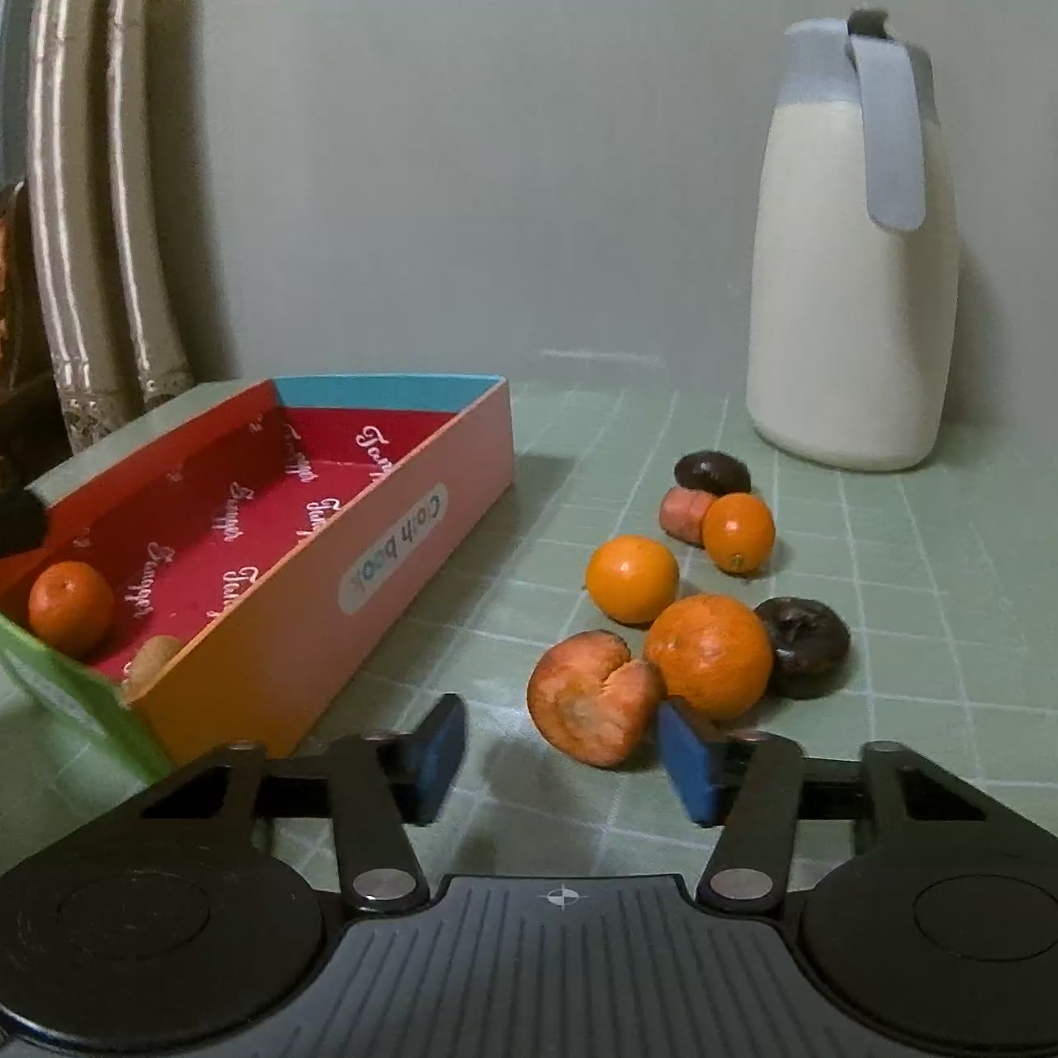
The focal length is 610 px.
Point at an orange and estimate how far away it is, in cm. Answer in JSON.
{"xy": [70, 609], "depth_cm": 19.2}
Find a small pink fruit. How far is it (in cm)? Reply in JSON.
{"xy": [687, 513], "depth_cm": 25.6}
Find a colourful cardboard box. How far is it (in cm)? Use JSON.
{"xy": [402, 553], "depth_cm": 22.5}
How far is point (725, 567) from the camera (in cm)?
24.2
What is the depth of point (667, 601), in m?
0.213
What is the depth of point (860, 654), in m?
0.201
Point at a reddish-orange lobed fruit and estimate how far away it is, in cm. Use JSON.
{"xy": [592, 699], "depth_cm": 15.8}
